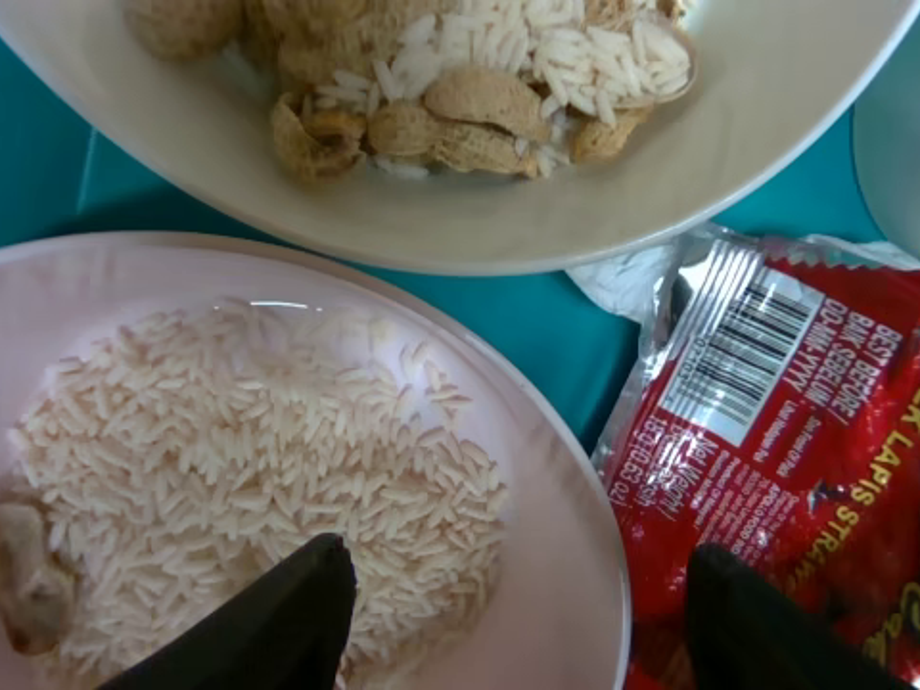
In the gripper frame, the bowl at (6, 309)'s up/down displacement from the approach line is four centimetres up.
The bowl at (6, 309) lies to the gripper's left.
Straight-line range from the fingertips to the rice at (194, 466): six centimetres.
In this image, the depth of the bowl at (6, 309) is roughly eight centimetres.
